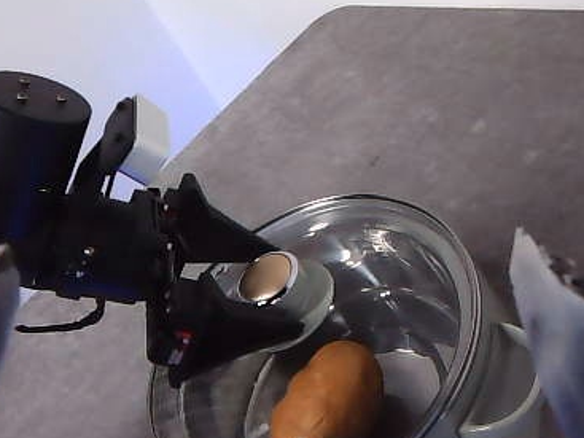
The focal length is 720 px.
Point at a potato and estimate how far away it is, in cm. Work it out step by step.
Position in the image: (328, 410)
Edge pixels: (291, 380), (372, 425)
Size in pixels = √((372 - 291)² + (425 - 380)²) = 93 px
True size ≈ 6.0 cm
Distance from the camera = focal length × true size / size in pixels = 720 × 6.0 / 93 = 46.5 cm
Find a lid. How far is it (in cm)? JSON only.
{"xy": [406, 285], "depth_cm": 53.6}
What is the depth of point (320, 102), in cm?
94.6
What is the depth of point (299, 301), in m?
0.444
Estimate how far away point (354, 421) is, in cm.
47.0
